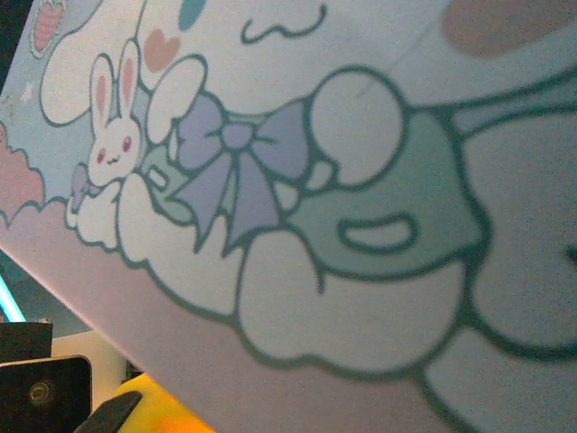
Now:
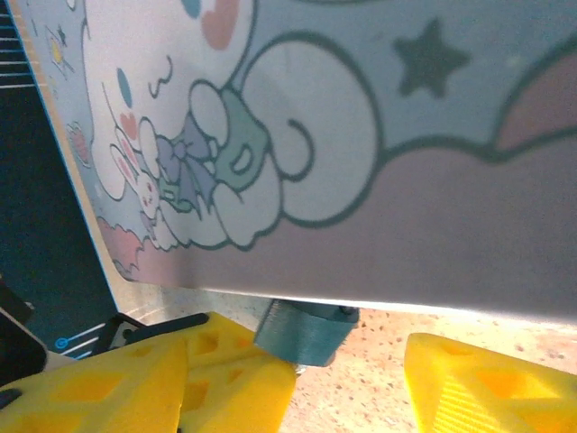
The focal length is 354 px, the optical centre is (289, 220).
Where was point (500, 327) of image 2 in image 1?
out of view
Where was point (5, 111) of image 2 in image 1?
out of view
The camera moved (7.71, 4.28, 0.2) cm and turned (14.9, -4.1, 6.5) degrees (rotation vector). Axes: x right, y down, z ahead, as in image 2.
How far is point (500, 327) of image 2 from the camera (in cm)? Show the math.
In image 1: out of view, so can't triangulate
Depth by eye ≈ 10.7 cm
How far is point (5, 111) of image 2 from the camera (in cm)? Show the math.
In image 1: out of view, so can't triangulate
Depth by eye ≈ 57.2 cm
